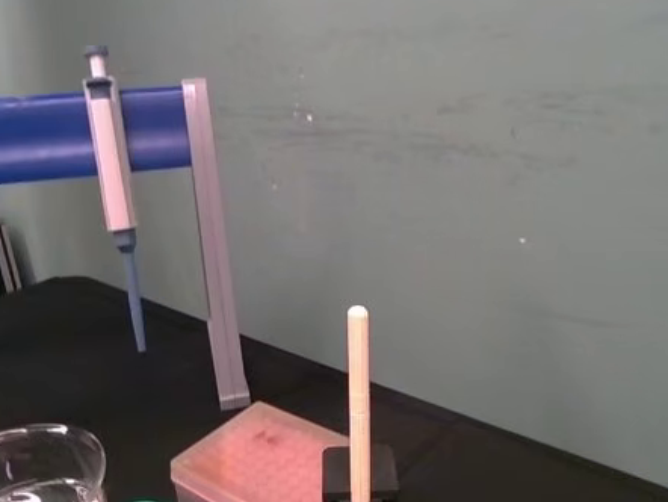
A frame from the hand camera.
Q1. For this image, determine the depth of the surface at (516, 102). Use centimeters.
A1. ~66.7 centimeters.

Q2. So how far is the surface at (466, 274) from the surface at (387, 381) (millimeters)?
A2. ~242 millimeters.

